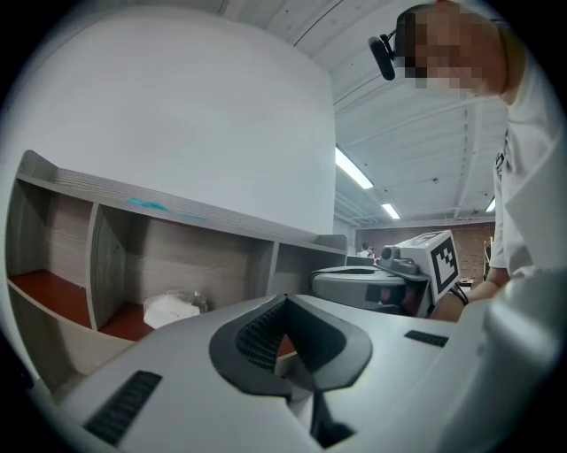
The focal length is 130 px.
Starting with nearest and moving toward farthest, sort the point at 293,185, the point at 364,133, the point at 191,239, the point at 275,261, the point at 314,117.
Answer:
the point at 275,261 → the point at 191,239 → the point at 293,185 → the point at 314,117 → the point at 364,133

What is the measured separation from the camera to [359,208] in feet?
12.42

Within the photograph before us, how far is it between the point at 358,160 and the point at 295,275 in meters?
2.41

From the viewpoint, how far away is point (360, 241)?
4811 mm

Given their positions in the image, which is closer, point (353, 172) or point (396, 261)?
point (396, 261)

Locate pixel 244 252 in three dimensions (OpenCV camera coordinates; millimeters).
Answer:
(-105, 72, 350)

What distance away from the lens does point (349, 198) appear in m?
3.46

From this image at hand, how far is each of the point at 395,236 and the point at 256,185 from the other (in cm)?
537.8

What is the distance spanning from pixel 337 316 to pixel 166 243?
1.139 ft

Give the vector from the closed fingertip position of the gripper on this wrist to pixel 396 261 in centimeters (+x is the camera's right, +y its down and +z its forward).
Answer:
(14.3, -0.6, 3.5)

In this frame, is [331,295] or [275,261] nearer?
[331,295]

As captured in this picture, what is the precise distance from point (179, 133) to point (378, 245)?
557.3 centimetres

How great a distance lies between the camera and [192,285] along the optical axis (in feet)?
0.88

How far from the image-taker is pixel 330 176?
1.927 feet

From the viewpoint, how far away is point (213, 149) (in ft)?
1.03

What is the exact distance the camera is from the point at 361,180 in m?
1.86

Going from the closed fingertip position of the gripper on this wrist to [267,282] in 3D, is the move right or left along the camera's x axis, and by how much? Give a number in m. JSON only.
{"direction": "left", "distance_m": 0.040}

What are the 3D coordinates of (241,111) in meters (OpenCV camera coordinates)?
(-0.144, -0.393, 0.360)

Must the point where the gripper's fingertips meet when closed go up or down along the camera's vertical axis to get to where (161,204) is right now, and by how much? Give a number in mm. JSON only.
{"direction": "up", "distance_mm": 101}

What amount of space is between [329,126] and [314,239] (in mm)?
649

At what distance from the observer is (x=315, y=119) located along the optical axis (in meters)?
0.57

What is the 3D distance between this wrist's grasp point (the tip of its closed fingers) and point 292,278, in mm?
362

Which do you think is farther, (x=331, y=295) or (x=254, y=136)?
(x=254, y=136)

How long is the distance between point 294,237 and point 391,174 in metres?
2.81

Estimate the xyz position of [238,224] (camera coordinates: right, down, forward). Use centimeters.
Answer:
(-11.9, -0.4, 34.1)

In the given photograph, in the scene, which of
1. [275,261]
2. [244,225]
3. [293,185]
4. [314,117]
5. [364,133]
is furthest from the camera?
[364,133]

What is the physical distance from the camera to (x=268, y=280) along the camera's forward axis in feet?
0.79
